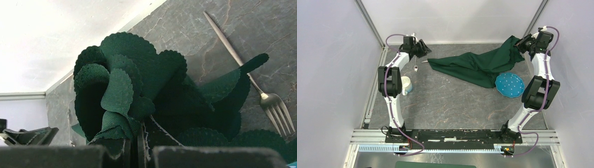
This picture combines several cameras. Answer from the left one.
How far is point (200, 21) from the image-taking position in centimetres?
38.2

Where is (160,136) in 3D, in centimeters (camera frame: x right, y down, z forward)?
(0.5, 2.1, 8.8)

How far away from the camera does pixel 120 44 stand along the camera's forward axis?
0.124 meters

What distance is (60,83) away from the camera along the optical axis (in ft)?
2.805

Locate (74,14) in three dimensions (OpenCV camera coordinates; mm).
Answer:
(-165, -155, 477)

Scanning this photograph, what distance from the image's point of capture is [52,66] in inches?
29.07

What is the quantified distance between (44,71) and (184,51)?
0.569 m

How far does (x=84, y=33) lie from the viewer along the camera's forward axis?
0.564 meters

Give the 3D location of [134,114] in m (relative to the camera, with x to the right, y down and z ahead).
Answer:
(-0.007, 0.016, 0.113)

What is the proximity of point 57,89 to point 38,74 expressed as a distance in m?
0.110

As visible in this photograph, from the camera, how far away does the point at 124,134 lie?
3.57 inches

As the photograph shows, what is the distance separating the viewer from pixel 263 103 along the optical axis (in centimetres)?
30.7

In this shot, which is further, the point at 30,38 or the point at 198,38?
the point at 30,38

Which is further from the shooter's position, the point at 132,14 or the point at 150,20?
the point at 132,14

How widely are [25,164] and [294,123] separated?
32.5cm

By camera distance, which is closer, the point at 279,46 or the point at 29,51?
the point at 279,46

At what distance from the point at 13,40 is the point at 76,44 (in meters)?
0.161

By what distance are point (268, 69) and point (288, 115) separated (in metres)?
0.064

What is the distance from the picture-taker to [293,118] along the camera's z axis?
28.3cm

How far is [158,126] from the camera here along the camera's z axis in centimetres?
10.1

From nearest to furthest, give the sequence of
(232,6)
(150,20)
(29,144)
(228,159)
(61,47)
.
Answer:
(228,159)
(232,6)
(150,20)
(29,144)
(61,47)

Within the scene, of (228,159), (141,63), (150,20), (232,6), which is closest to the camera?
(228,159)

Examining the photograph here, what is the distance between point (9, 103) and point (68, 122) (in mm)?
367
